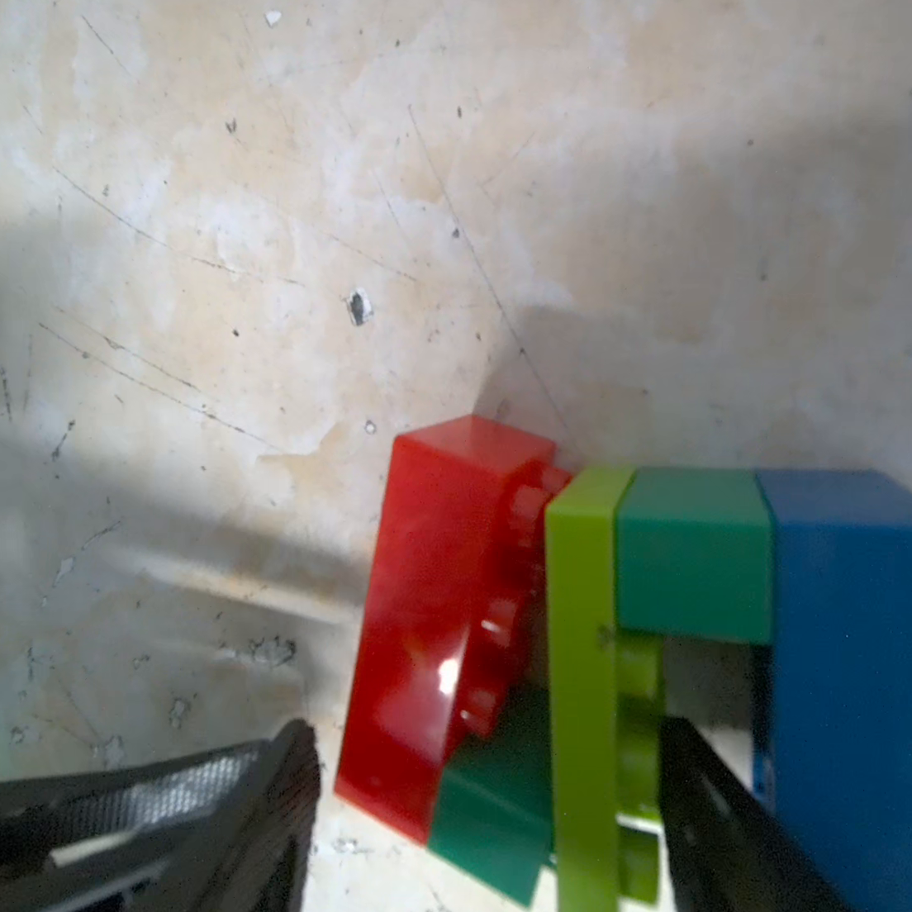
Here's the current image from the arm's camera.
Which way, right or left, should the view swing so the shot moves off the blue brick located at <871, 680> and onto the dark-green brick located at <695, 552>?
left

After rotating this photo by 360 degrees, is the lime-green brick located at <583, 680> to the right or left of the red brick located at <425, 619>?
right

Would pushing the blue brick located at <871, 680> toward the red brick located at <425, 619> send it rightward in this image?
no

